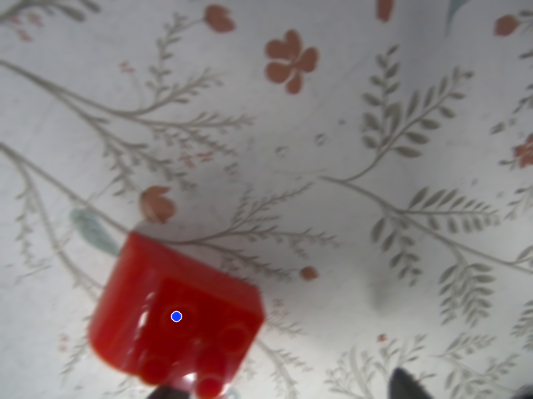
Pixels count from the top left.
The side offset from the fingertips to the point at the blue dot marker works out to 3 cm left.
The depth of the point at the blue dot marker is 7 cm.
